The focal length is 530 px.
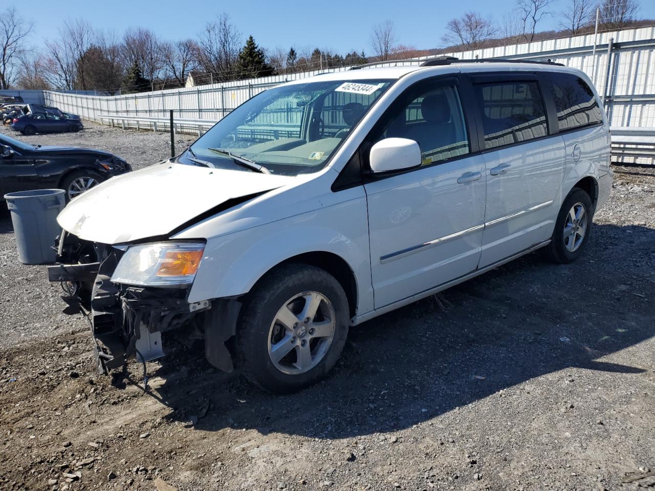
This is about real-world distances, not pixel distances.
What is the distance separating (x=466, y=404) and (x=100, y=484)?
2095mm

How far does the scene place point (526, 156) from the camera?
4660mm

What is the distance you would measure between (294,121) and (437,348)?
2.06m

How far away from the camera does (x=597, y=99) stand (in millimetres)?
5754

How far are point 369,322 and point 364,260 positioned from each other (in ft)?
3.56

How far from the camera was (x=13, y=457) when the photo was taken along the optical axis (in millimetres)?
2879

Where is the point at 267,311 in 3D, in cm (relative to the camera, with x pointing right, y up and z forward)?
(-35, -38, 309)

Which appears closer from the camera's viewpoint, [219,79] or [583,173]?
[583,173]

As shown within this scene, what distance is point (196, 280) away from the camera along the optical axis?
2854 millimetres

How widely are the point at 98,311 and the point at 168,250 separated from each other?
564mm

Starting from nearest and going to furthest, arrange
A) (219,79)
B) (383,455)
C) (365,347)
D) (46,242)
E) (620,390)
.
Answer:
(383,455) < (620,390) < (365,347) < (46,242) < (219,79)

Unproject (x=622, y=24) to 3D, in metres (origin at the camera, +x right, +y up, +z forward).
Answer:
(15.91, 11.91, 28.78)

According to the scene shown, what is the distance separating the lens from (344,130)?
12.0ft

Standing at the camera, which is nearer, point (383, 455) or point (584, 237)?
point (383, 455)

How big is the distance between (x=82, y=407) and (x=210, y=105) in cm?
2445

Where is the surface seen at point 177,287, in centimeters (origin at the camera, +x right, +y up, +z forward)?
(-80, -23, 285)

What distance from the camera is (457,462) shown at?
276 cm

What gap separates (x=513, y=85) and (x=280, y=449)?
3.67 metres

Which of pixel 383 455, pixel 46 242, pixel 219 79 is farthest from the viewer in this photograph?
pixel 219 79

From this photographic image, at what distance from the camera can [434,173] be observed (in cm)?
389

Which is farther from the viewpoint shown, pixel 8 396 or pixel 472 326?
pixel 472 326

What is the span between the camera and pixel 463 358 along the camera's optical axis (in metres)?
3.86

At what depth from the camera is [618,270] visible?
561 centimetres
